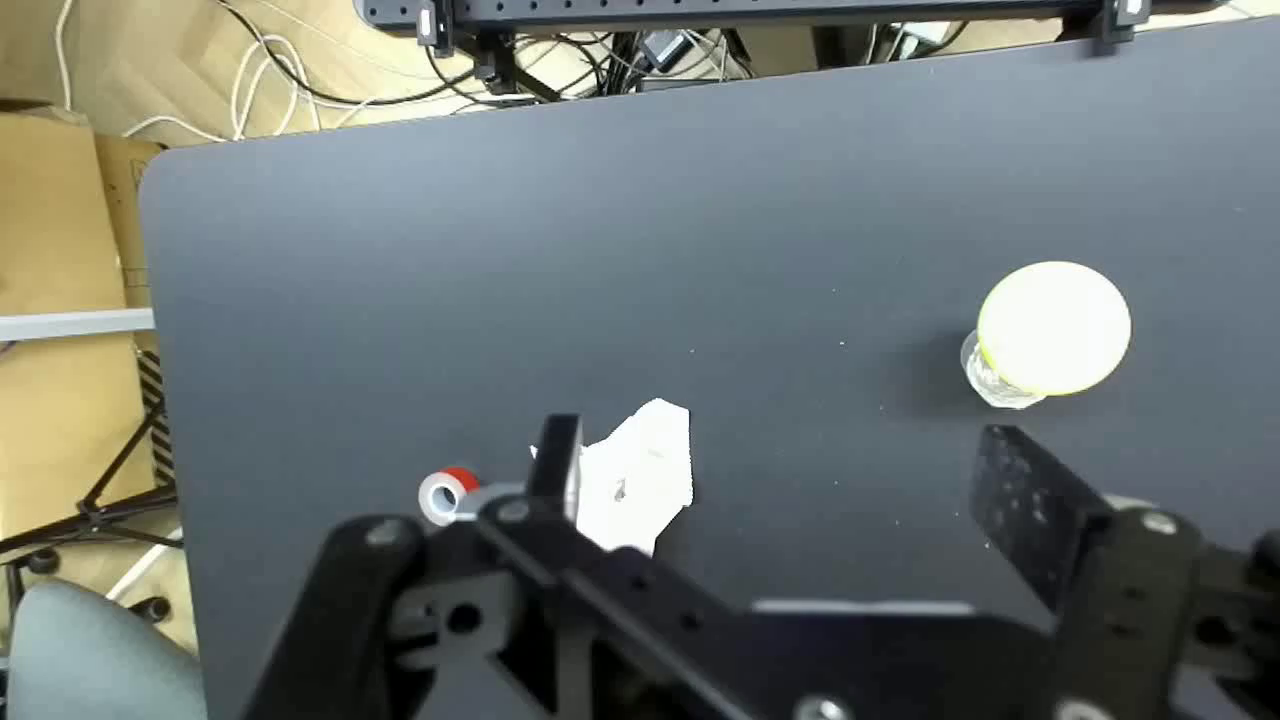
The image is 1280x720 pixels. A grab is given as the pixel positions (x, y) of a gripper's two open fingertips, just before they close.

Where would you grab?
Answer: [[1008, 397], [1074, 250]]

